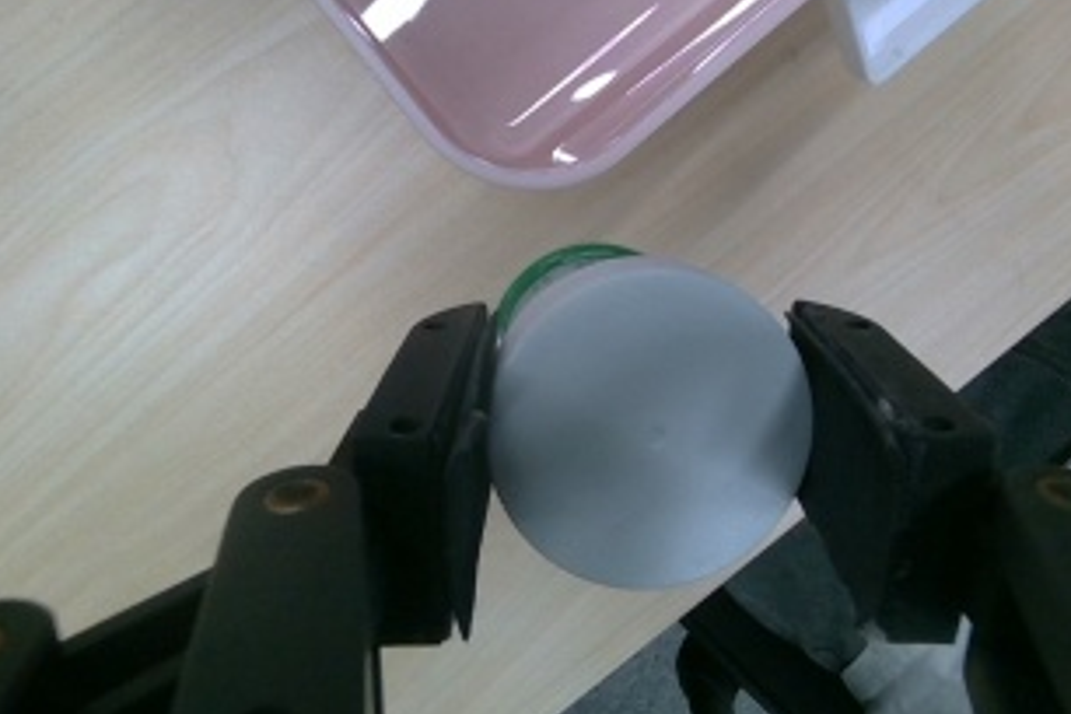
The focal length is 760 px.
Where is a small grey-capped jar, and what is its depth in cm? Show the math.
Position in the image: (642, 421)
Edges: (638, 585), (663, 261)
Apparent size = sqrt((663 - 638)^2 + (585 - 261)^2) = 325 px
True size ≈ 4.1 cm
Distance = focal length * true size / apparent size = 760 * 4.1 / 325 = 9.6 cm
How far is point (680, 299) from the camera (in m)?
0.09
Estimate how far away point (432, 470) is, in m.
0.07
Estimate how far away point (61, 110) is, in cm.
23.8
